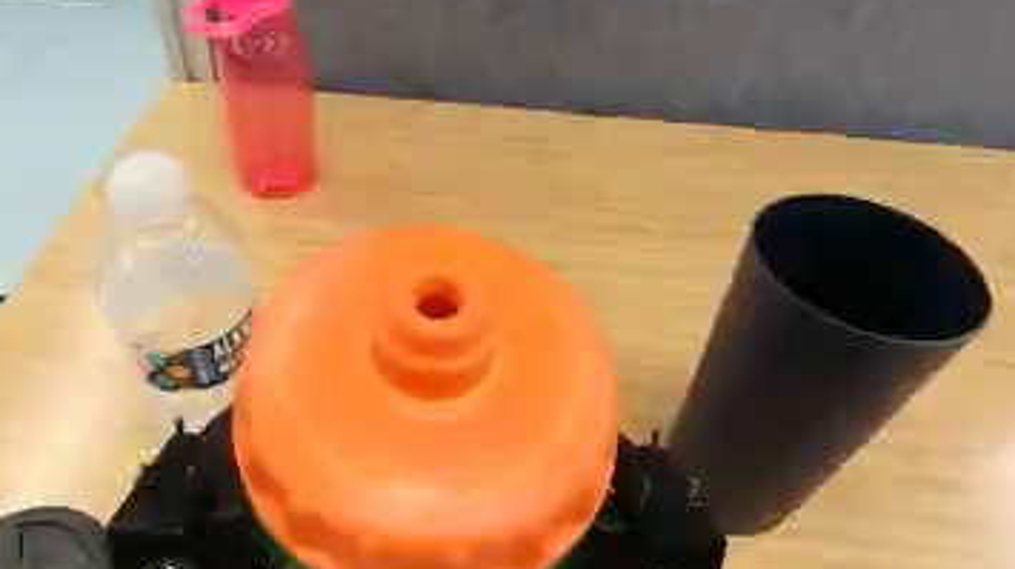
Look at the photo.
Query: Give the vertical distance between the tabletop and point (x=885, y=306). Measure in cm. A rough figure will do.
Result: 12
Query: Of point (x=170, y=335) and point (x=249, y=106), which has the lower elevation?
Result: point (x=249, y=106)
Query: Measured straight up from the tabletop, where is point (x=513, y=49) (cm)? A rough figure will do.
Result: 5
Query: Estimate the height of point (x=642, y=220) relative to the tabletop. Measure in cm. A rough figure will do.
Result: 0
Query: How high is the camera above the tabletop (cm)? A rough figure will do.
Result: 34
